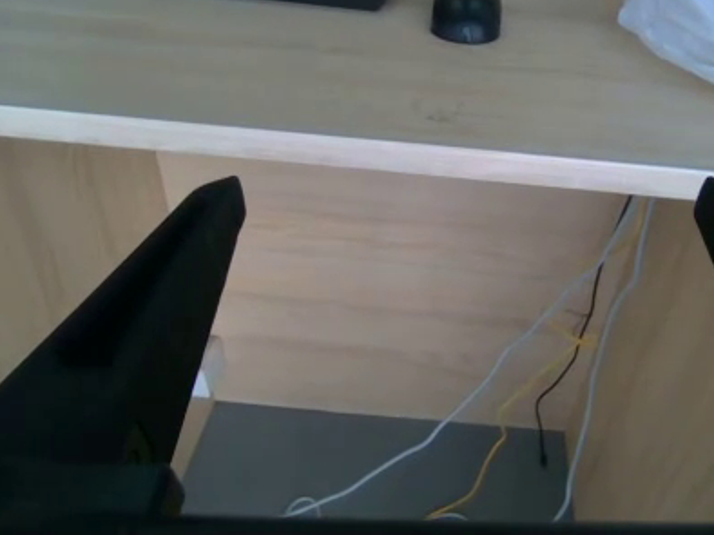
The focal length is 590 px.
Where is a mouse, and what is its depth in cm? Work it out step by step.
Location: (464, 9)
Endpoints: (434, 11), (501, 11)
Apparent size = 501 - 434 = 67 px
Physical size ≈ 4.7 cm
Depth = focal length · physical size / apparent size = 590 · 4.7 / 67 = 41.4 cm
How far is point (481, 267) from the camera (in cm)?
94.5
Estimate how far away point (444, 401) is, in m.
1.164
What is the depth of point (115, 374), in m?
0.079
